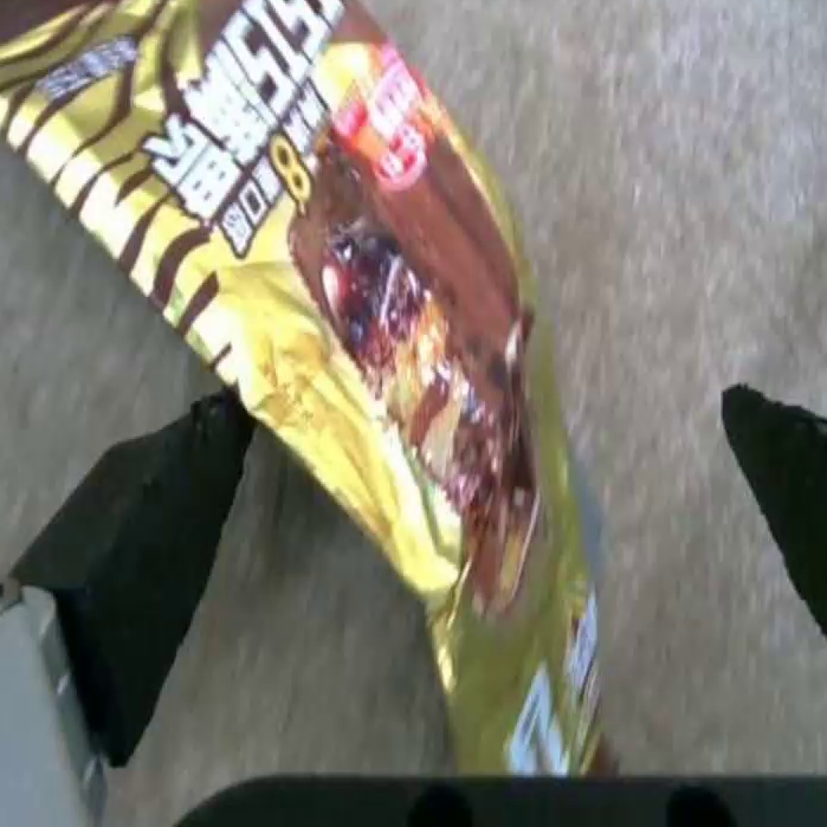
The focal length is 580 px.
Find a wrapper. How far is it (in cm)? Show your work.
Position in the image: (398, 307)
Opposite edges: (240, 397), (503, 201)
Span in the image = sqrt((503 - 240)^2 + (397 - 201)^2) = 328 px
Physical span ≈ 7.1 cm
Depth = focal length * physical span / span in the image = 580 * 7.1 / 328 = 12.6 cm
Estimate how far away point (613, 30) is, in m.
0.198
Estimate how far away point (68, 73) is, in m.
0.109
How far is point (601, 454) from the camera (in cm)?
17.9
